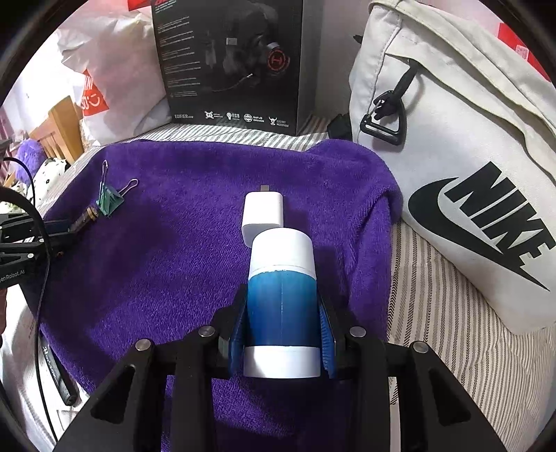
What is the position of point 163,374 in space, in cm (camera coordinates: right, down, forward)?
(-4.7, 5.4, 6.1)

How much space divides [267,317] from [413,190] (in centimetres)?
13.0

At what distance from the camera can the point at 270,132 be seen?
0.253 metres

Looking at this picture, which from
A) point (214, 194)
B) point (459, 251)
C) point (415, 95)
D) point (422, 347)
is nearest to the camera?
point (422, 347)

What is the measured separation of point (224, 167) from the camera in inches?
6.90

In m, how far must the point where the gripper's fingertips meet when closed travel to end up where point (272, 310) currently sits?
0.041

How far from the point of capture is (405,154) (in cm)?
12.5

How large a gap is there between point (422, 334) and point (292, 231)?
4.54 inches

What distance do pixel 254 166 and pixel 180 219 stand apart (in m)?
0.075

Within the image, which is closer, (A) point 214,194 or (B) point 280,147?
(A) point 214,194

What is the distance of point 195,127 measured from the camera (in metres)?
0.271

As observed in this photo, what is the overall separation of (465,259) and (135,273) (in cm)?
25.1

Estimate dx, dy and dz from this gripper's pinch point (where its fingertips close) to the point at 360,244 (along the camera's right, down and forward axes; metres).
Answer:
(0.050, -0.031, 0.005)

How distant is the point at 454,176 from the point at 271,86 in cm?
20.7

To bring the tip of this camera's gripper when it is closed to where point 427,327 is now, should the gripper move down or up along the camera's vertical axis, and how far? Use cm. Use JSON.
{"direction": "down", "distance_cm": 2.8}

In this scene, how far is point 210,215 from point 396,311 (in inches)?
6.16

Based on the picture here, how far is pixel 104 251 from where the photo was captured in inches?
5.56

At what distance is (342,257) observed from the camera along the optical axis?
0.140 meters

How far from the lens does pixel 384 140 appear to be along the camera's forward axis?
134 millimetres

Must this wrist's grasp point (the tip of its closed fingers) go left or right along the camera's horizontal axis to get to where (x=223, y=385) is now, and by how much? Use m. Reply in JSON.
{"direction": "left", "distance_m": 0.034}

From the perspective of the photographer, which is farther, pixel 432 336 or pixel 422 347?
pixel 432 336

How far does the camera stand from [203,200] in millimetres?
173

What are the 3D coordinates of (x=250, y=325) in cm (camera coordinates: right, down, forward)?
(-1.4, 4.0, 9.1)

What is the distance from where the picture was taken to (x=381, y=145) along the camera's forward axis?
0.138 meters

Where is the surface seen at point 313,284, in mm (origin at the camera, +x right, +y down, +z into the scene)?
(15, 24, 102)

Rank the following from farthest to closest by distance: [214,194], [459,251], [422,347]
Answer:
1. [214,194]
2. [459,251]
3. [422,347]

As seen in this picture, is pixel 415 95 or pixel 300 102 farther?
pixel 300 102
